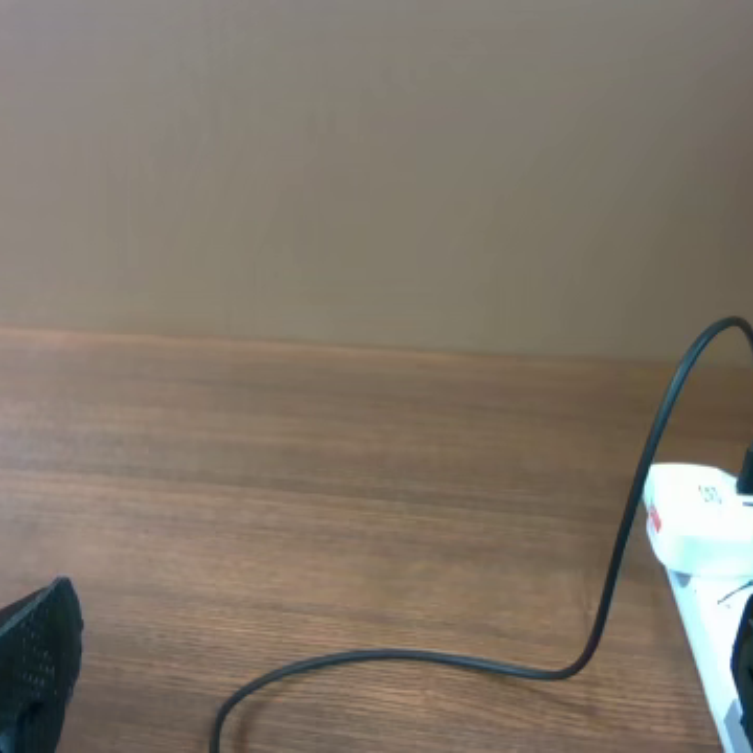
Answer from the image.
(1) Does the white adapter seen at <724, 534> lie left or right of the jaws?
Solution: Relative to my fingers, the white adapter seen at <724, 534> is on my right.
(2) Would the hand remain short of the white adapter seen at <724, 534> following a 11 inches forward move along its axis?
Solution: No.
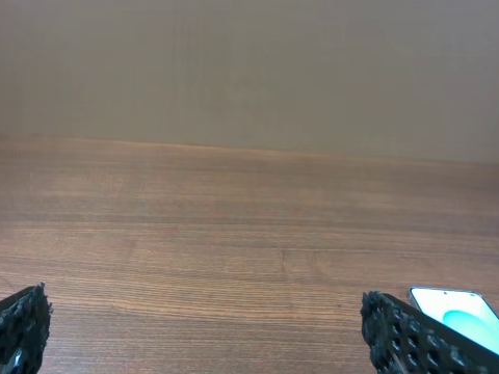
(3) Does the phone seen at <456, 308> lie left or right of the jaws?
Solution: Relative to my fingers, the phone seen at <456, 308> is on my right.
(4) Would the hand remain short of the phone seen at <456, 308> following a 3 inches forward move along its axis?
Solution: Yes.
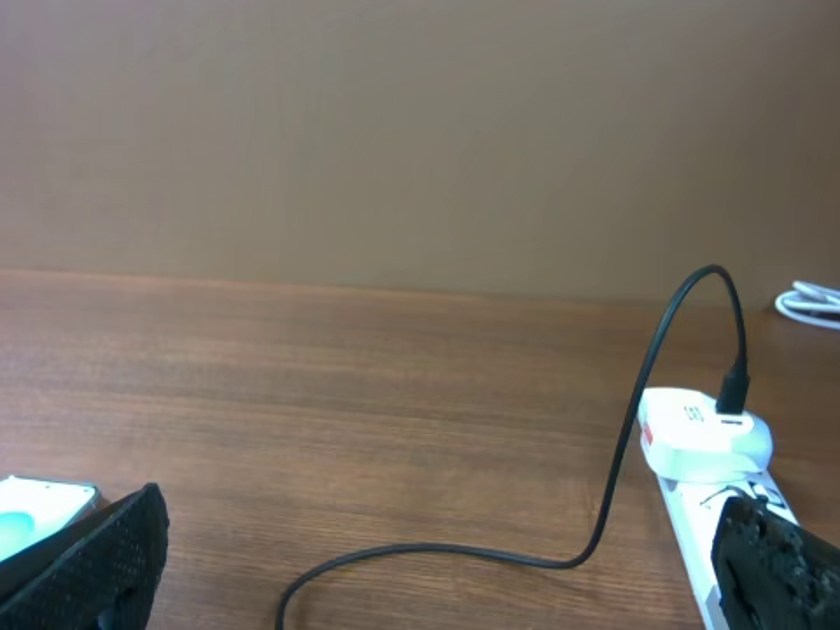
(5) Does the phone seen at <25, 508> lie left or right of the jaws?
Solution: Relative to my fingers, the phone seen at <25, 508> is on my left.
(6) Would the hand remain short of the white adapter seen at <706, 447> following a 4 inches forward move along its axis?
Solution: Yes.
